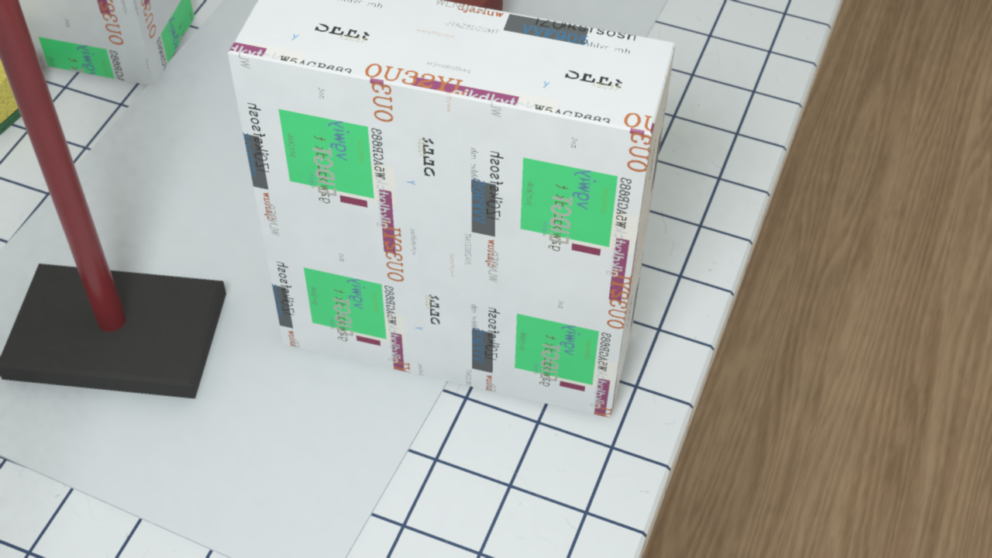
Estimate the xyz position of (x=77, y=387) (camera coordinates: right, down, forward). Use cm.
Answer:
(-20.9, 5.4, 67.3)

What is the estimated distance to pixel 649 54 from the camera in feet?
1.766

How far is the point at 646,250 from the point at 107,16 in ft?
1.097

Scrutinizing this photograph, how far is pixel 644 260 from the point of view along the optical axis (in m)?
0.733

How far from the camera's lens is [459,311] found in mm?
631

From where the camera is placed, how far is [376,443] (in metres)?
0.657

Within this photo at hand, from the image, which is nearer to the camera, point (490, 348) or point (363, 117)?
point (363, 117)

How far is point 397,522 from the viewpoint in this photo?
63.3 cm

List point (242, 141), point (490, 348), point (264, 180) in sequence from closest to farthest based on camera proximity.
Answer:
1. point (264, 180)
2. point (490, 348)
3. point (242, 141)

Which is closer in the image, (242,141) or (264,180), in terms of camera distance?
(264,180)

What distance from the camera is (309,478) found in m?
0.645

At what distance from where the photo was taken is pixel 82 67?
0.811 meters

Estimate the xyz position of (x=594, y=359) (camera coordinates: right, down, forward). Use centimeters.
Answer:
(4.6, 3.8, 63.3)

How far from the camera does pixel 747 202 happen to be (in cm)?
76.0

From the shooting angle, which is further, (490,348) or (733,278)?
(733,278)

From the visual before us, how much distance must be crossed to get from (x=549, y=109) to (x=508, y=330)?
5.73 inches

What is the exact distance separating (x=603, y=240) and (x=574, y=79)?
0.241 feet

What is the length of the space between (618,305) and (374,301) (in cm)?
12.1

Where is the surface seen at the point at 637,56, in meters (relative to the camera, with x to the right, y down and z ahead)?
(0.056, -0.088, 0.537)

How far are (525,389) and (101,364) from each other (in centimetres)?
20.9

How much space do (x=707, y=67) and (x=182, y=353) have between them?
1.200ft

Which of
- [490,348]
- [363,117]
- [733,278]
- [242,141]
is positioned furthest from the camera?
[242,141]

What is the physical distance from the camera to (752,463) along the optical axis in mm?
1473
